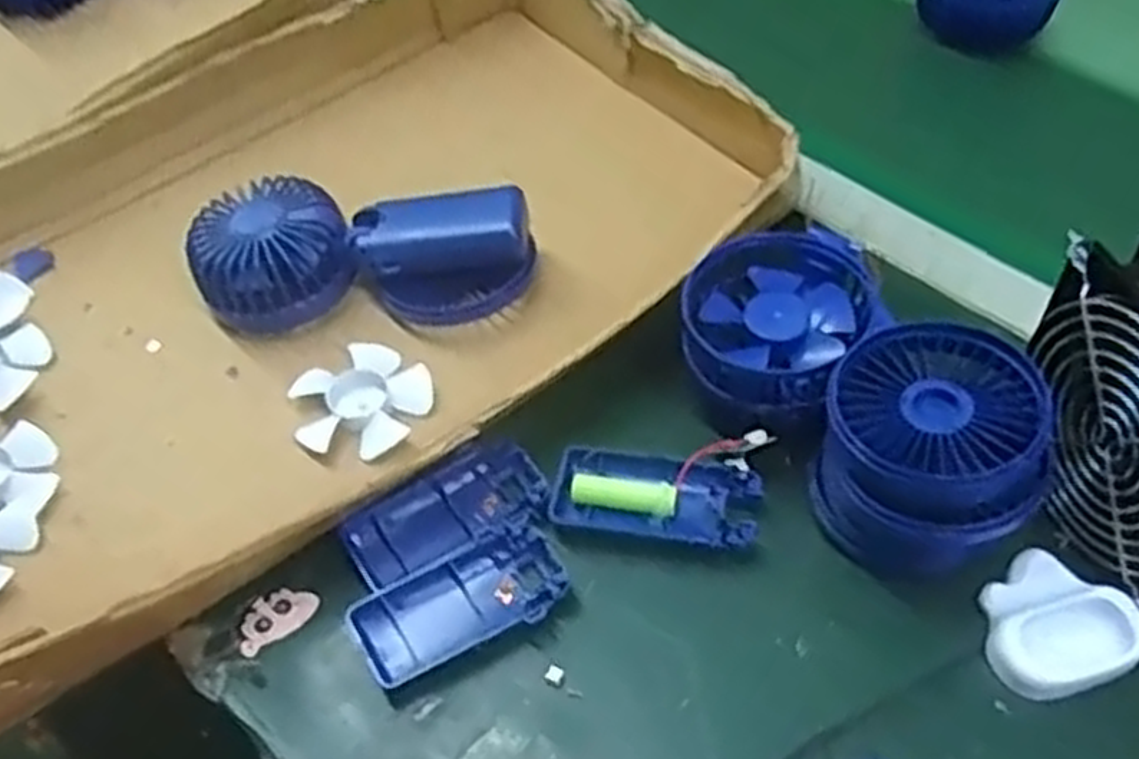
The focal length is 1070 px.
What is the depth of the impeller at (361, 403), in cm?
54.8
